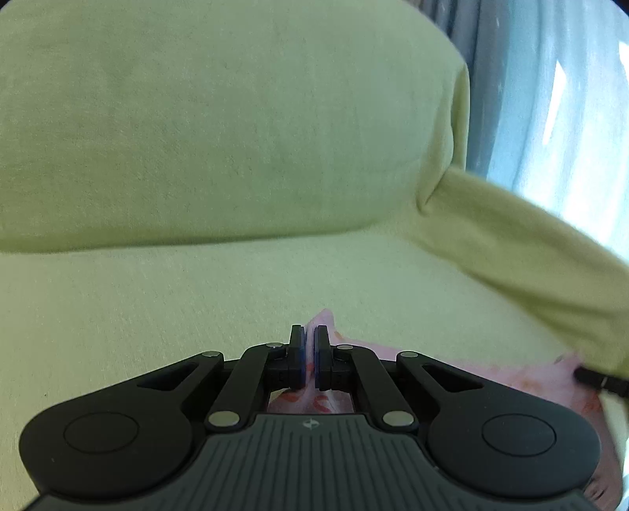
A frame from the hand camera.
(1) Between the spot at (377, 22) and the spot at (424, 51), what's closest to the camera?
Solution: Closer: the spot at (377, 22)
(2) Compute the depth of the spot at (474, 281) in camera coordinates. Give it in cm. Roughly is fine.
Solution: Roughly 45 cm from the viewpoint.
(3) Tell me how far into the scene the spot at (271, 361) sits, measured from the camera. Give it in cm. Roughly is fine.
Solution: I'd say 10 cm.
(4) Can you tell how far the spot at (269, 239) is from the camera in cm? Roughly is fine.
Solution: I'd say 37 cm.
(5) Tell me if the spot at (443, 55) is nearer to the camera than 30 cm.
Solution: No
(6) How far away from the viewer does the spot at (171, 255) sit in cm? Roughly is fine.
Solution: Somewhere near 28 cm.
